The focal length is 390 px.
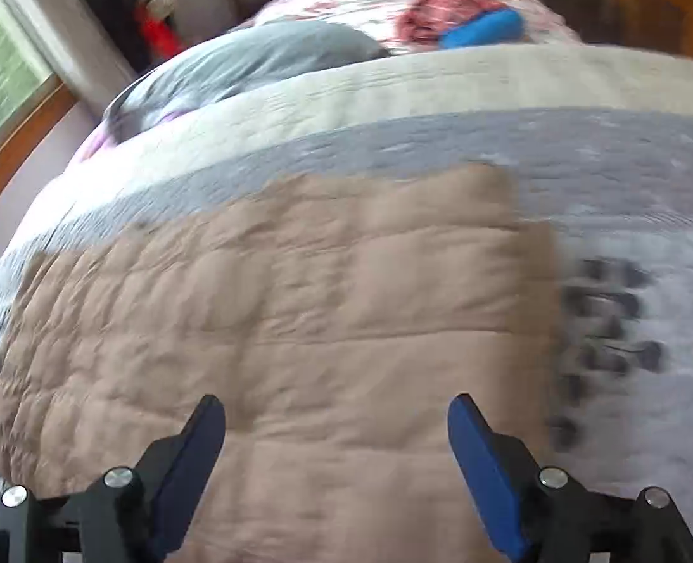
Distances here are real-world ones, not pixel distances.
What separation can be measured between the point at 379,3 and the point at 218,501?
6.743 ft

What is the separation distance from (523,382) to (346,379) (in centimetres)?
9.5

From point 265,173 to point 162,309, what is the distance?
173 mm

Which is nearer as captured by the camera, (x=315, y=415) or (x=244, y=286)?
(x=315, y=415)

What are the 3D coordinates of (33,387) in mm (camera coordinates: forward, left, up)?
(277, 304, -98)

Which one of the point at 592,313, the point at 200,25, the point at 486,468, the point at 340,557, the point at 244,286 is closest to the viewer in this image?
the point at 486,468

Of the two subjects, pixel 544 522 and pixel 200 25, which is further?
pixel 200 25

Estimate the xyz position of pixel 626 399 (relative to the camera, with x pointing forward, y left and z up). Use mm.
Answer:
(168, -157, -63)

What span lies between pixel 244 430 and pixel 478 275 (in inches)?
6.34

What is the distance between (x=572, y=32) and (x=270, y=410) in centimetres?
153.0

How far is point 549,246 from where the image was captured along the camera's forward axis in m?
0.21

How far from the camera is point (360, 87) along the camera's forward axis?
1.441 ft

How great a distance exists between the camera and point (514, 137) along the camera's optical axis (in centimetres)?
30.8

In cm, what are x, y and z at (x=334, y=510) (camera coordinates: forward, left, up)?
(16.9, 0.5, -11.3)

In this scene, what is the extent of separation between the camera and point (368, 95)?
0.42 meters

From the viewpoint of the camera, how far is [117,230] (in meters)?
0.42

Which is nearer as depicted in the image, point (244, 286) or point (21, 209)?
point (244, 286)

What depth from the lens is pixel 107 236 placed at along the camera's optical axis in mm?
423

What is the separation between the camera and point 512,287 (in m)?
0.20

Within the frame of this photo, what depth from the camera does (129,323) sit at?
28.2 centimetres

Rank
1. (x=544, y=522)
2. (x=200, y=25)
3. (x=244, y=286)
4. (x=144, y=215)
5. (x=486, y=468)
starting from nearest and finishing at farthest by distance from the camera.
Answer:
1. (x=544, y=522)
2. (x=486, y=468)
3. (x=244, y=286)
4. (x=144, y=215)
5. (x=200, y=25)

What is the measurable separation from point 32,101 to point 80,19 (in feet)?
1.52

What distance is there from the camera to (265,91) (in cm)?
52.1
